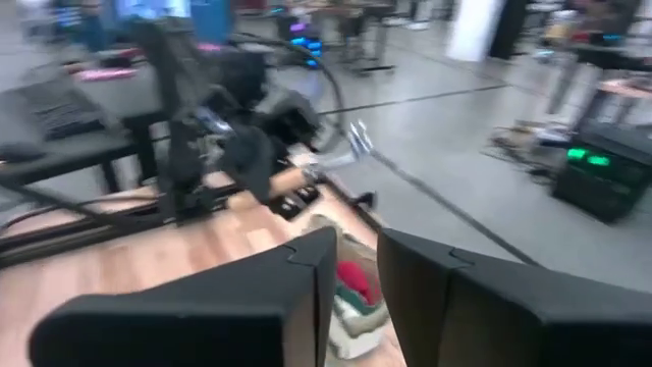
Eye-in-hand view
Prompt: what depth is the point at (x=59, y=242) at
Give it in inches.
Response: The camera is 26.3 in from the point at (x=59, y=242).

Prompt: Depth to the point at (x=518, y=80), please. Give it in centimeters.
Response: Depth: 510.5 cm.

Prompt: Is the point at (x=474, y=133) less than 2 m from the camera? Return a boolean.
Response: false

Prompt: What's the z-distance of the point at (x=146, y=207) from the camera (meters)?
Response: Approximately 0.774 m.

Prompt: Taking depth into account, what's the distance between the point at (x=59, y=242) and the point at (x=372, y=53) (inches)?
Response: approx 207.7 in

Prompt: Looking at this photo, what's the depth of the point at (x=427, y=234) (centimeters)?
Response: The camera is 214.0 cm from the point at (x=427, y=234).

